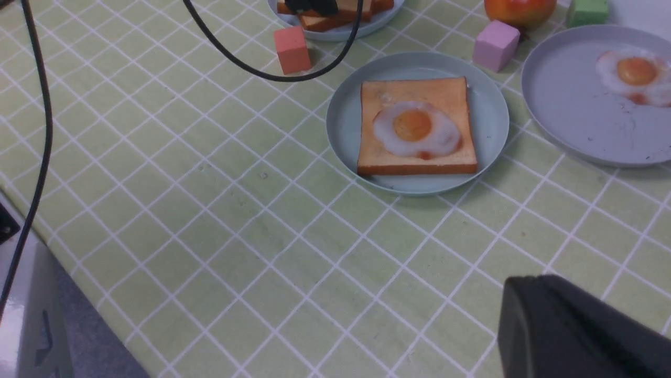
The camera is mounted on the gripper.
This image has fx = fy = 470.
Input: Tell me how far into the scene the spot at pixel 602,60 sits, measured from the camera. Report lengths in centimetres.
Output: 52.3 centimetres.
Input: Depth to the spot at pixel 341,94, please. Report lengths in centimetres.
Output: 52.3 centimetres.
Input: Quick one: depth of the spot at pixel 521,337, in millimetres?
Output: 90 millimetres.
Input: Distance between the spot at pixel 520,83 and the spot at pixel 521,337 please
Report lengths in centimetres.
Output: 46.3 centimetres.
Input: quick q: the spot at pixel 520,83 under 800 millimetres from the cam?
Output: Yes.
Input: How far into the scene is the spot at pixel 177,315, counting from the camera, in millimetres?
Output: 426 millimetres.
